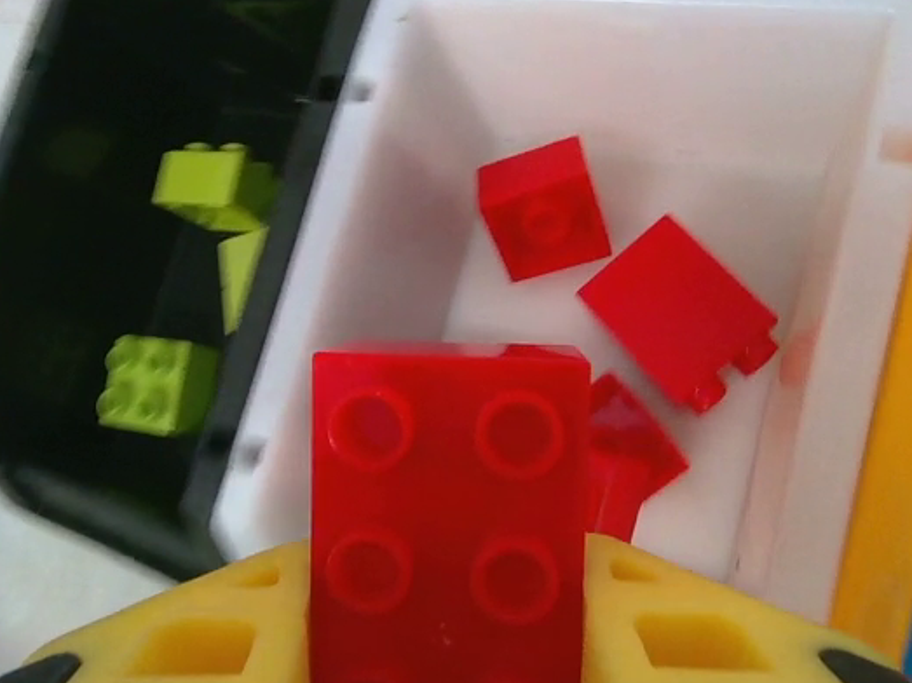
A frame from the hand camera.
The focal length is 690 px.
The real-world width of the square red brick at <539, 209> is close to 1.2 inches.
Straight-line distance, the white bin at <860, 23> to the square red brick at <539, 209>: 3.3 inches.
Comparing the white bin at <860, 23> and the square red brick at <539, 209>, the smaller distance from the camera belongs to the white bin.
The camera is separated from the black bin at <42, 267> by 8.8 inches.
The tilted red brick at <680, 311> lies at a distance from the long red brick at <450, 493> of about 4.7 inches.
